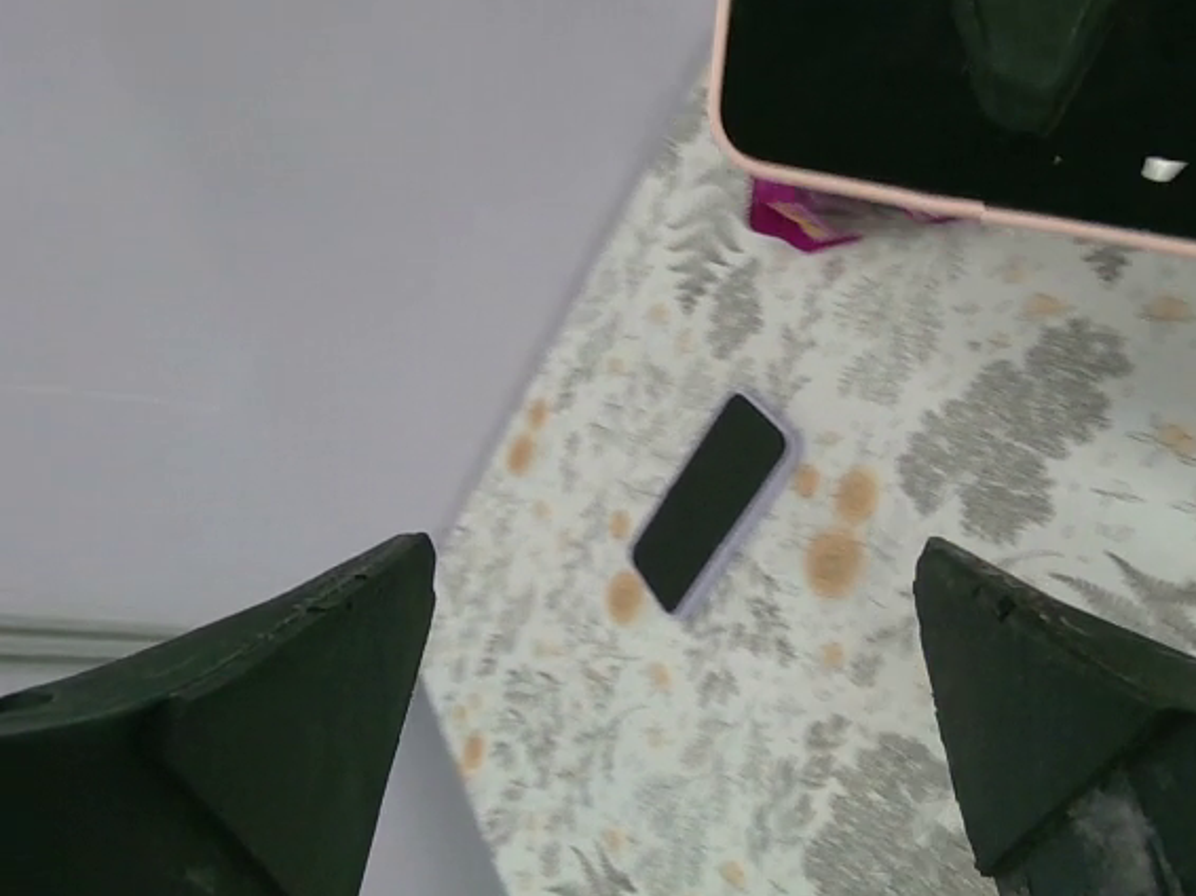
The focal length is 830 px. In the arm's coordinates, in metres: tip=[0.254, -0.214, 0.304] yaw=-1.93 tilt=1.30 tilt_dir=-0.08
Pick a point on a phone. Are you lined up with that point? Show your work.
Phone: pixel (740, 465)
Where the gripper would land if lowered straight down: (1156, 652)
Error right in the picture ≈ -0.224 m
Error up in the picture ≈ 0.126 m
Picture right, in the arm's axes = (cos(yaw), sin(yaw)) = (cos(-1.93), sin(-1.93)) = (-0.352, -0.936)
Picture up, in the arm's axes = (-sin(yaw), cos(yaw)) = (0.936, -0.352)
Move = error right × picture right + error up × picture up = -0.224 × (-0.352, -0.936) + 0.126 × (0.936, -0.352) = (0.197, 0.165) m
Target = tip + move = (0.254, -0.214) + (0.197, 0.165) = (0.451, -0.049) m
Distance to move = √(0.197² + 0.165²) = 0.257 m
Lined up (within 0.02 m)? 0.257 ≥ 0.02, so no
